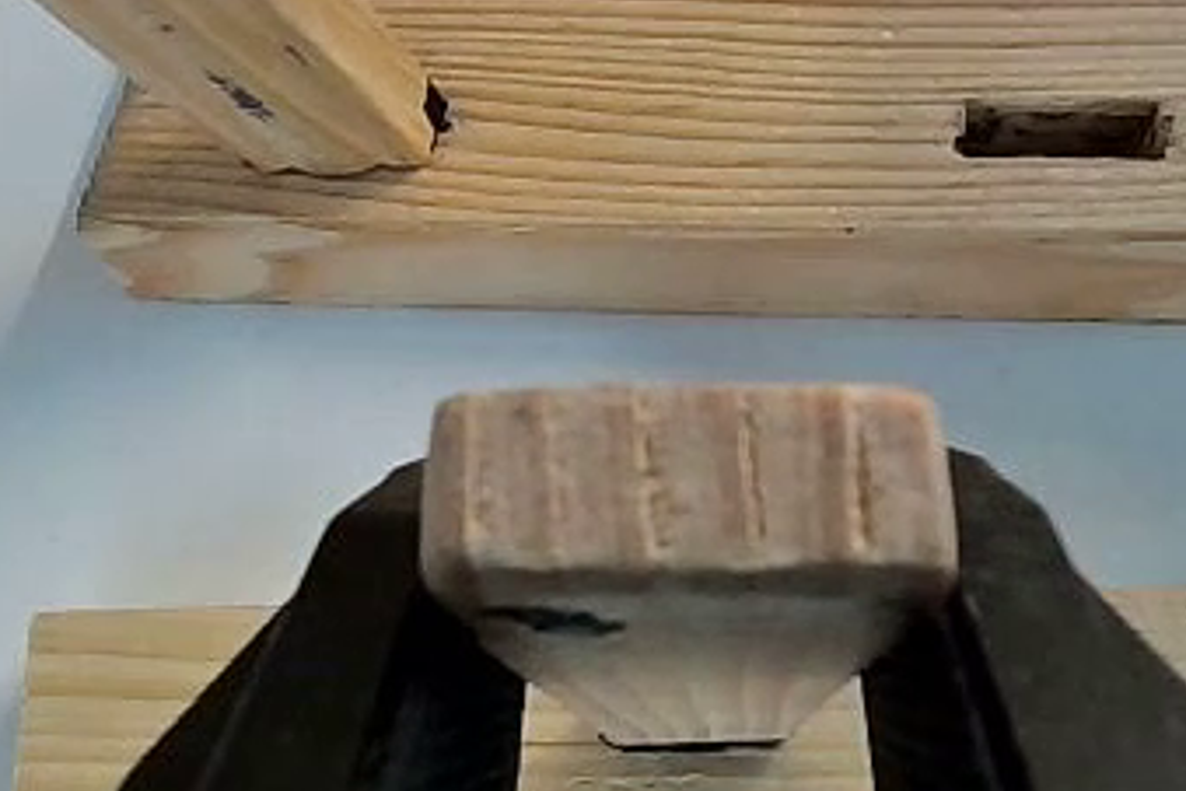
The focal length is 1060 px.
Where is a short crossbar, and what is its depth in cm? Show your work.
Location: (690, 498)
Opposite edges: (425, 571), (956, 557)
Size in the image = sqrt((956 - 425)^2 + (571 - 557)^2) = 531 px
Actual size ≈ 3.3 cm
Distance from the camera = focal length * actual size / size in the image = 1060 * 3.3 / 531 = 6.6 cm
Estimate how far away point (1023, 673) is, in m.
0.06
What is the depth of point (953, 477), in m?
0.08
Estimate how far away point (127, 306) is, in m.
0.20
